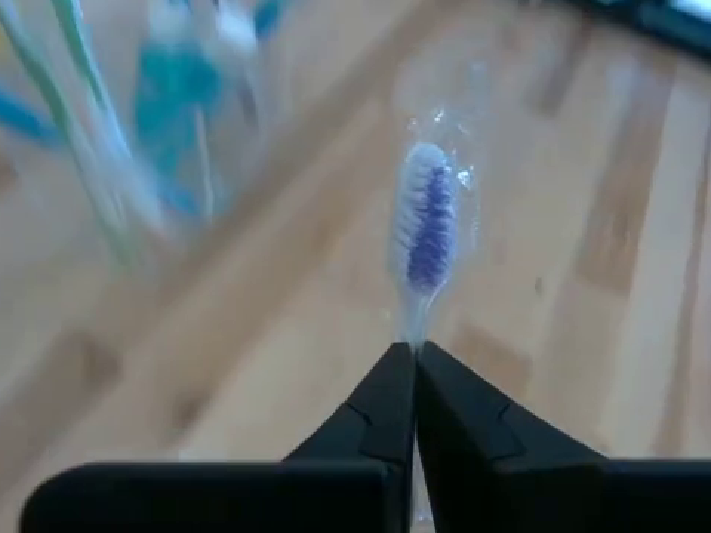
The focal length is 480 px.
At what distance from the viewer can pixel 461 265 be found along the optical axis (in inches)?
11.63

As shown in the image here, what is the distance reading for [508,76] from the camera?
0.42 metres

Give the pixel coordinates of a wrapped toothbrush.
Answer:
[427,239]

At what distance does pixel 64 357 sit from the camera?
0.23 m

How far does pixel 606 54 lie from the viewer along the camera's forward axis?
0.48 m

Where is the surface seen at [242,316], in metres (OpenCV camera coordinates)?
(-0.059, 0.026, 0.253)

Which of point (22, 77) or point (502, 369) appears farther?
point (22, 77)

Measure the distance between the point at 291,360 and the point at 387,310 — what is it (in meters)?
0.06

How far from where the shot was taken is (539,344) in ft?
0.89

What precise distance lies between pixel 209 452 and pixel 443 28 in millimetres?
414

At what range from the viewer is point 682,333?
293 mm

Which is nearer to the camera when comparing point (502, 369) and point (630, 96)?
point (502, 369)

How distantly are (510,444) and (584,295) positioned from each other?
0.27m

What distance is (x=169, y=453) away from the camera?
0.694 ft

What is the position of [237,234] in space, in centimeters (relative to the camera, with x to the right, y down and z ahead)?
(-6.8, -1.9, 28.2)

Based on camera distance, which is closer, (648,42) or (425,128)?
(425,128)

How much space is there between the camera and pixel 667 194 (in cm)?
36.7

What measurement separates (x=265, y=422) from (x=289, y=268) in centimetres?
8.7
